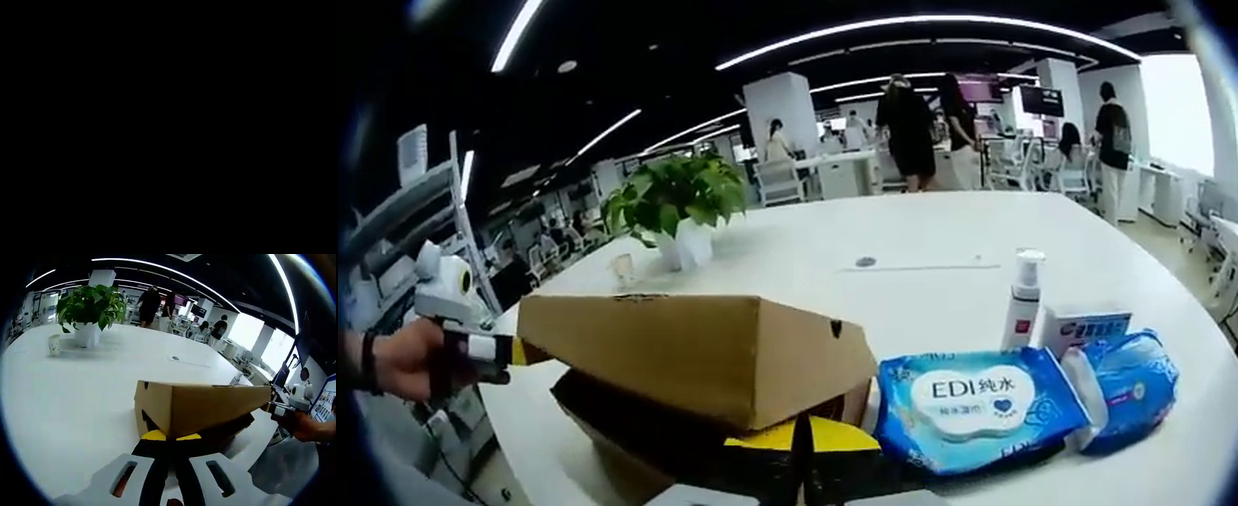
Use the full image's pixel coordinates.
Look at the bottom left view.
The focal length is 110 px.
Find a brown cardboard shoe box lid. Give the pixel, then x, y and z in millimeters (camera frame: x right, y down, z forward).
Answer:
[202, 405], at (25, 22, 86)

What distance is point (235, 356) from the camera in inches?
174.88

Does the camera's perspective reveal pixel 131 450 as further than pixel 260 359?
No

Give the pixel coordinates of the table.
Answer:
(68, 395)

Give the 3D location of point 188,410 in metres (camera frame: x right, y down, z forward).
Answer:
(0.012, 0.023, 0.081)

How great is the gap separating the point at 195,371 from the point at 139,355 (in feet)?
0.935

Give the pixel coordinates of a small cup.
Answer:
(54,345)

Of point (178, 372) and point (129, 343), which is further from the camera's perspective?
point (129, 343)

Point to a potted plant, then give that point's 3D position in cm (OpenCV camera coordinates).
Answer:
(92, 309), at (-29.9, -26.1, 27.4)

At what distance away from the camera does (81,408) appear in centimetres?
19.1

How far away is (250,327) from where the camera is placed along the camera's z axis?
13.209ft

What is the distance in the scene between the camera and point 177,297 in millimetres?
2648

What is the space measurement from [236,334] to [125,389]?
19.996ft

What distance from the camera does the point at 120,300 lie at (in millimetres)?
400

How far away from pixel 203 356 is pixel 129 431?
2.463 ft

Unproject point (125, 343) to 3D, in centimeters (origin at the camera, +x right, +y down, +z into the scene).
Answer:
(-25.8, -19.7, 55.0)

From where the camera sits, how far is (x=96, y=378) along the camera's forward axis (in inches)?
11.24

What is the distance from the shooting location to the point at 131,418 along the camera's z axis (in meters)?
0.235

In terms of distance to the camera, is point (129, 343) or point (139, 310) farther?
point (139, 310)

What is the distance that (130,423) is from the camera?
0.226 meters

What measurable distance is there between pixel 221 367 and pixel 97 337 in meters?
0.824
